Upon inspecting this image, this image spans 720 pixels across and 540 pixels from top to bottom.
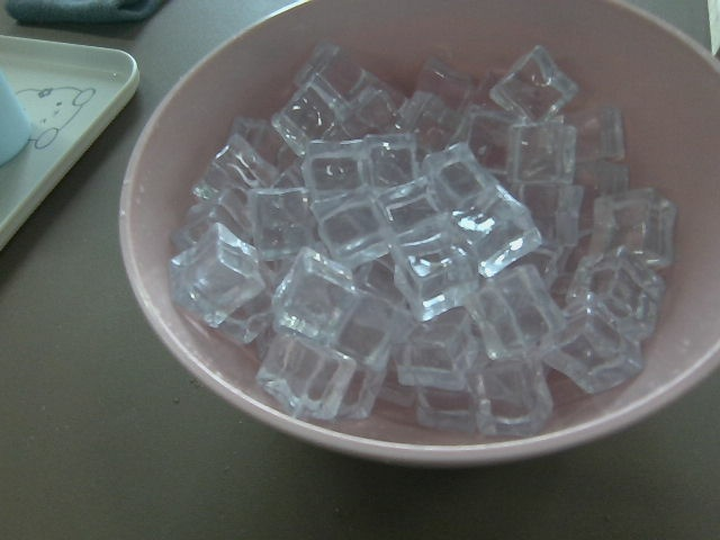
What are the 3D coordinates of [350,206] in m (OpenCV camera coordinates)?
(-0.004, -0.024, 0.188)

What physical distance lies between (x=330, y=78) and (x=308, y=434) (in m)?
0.151

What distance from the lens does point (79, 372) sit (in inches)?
9.45

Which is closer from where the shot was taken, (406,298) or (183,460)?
(406,298)

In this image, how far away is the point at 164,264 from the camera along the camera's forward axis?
17.1 centimetres

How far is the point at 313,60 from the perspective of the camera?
0.218 meters

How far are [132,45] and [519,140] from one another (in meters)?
0.310

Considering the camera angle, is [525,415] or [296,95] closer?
[525,415]

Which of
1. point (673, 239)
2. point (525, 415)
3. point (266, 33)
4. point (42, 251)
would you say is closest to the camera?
point (525, 415)

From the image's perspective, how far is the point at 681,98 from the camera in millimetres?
188

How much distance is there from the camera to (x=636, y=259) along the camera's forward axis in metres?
0.177

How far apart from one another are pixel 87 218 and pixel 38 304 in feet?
0.181

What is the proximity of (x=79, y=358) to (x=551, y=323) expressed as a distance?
208mm

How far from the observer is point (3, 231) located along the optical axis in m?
0.280

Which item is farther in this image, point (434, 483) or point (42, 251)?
point (42, 251)

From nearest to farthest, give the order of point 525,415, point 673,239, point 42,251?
1. point 525,415
2. point 673,239
3. point 42,251

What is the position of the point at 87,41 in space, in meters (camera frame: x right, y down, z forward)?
(-0.206, -0.175, 0.392)

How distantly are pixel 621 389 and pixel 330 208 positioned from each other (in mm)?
110

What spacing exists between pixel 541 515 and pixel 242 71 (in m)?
0.204

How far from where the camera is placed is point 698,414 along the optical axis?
20.2 centimetres

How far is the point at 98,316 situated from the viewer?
0.256 m

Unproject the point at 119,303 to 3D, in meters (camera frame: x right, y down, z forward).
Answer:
(-0.119, 0.015, 0.259)

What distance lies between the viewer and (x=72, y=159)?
12.22 inches
